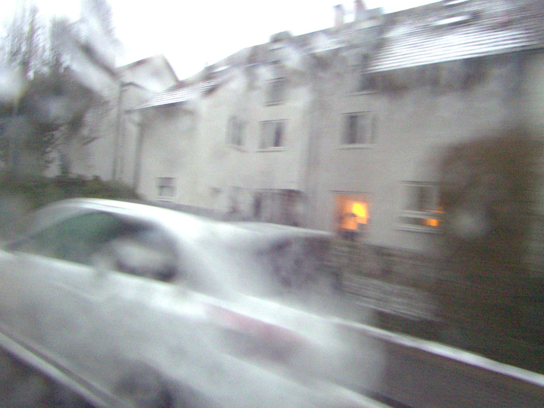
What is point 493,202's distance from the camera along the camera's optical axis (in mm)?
4378

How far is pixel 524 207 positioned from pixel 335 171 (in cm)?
822

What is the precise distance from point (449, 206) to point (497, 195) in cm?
65

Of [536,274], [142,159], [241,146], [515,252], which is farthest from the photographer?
[241,146]

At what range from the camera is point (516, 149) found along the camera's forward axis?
4218 millimetres

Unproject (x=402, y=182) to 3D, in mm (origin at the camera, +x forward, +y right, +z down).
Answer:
(8378, 3183, -503)

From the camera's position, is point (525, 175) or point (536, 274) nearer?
point (536, 274)

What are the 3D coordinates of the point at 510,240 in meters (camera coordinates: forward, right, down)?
(4.78, 3.31, 0.49)

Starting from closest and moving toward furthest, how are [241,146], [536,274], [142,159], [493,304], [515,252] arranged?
[536,274] → [493,304] → [515,252] → [142,159] → [241,146]

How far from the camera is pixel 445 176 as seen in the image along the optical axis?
513 cm

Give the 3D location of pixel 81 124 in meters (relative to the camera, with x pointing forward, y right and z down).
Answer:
(12.32, -7.13, -2.83)

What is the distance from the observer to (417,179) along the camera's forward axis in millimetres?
8207

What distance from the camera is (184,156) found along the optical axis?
1223cm

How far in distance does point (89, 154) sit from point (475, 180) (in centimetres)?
1969

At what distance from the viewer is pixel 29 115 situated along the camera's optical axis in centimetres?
1398

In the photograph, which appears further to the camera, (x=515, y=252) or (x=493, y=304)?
(x=515, y=252)

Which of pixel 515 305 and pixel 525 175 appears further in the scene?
pixel 525 175

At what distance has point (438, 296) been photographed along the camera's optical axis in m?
4.22

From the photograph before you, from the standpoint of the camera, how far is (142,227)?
6.90 ft

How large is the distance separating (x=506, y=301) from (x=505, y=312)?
0.96ft

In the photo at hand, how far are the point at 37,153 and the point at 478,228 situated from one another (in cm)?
1618

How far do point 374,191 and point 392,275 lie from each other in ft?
14.8

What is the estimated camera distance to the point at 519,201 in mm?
4360
